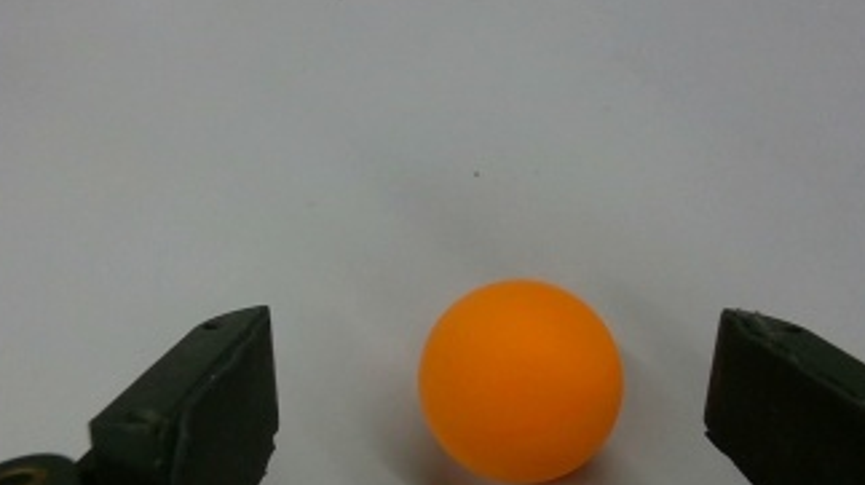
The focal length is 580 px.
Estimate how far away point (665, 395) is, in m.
0.135
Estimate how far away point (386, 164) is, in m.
0.165
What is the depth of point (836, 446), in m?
0.068
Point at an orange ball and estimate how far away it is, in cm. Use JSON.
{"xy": [518, 368], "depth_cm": 10.0}
